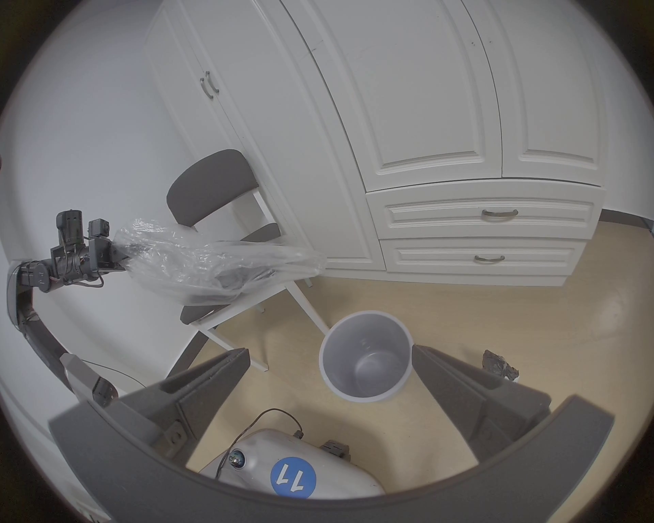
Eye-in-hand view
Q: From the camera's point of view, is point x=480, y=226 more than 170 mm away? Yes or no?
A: yes
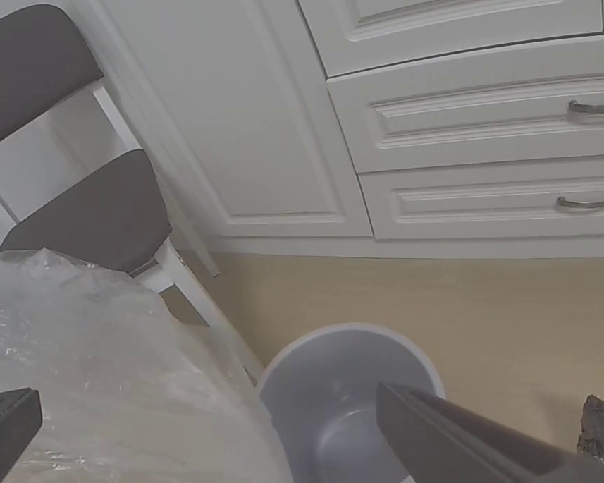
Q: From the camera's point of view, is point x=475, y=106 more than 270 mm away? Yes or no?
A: yes
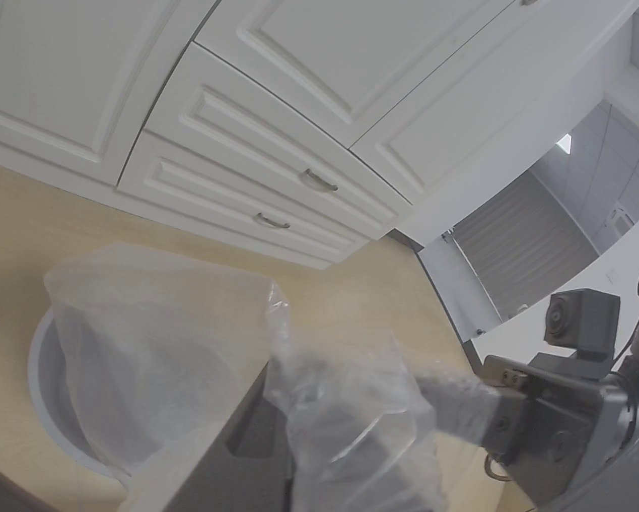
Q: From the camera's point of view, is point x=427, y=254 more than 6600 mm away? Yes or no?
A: no
